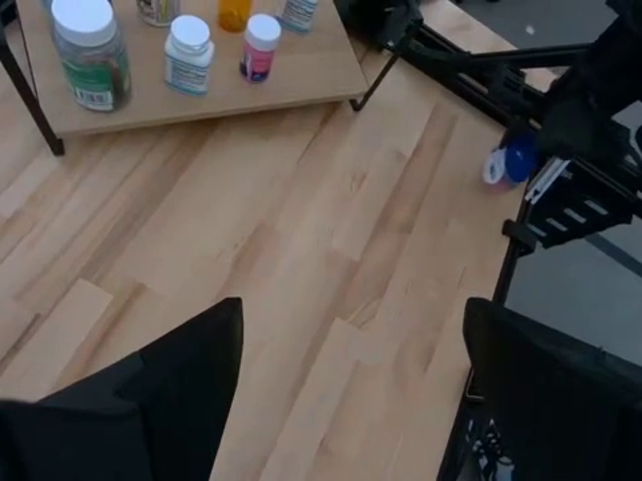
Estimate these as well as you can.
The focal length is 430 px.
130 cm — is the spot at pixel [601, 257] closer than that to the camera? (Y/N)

N

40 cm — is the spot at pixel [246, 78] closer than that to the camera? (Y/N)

N

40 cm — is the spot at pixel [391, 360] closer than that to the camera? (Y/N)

N

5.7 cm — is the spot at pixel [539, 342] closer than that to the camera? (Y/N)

N

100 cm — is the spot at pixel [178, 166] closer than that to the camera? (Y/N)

Y

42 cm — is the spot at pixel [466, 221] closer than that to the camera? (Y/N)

N

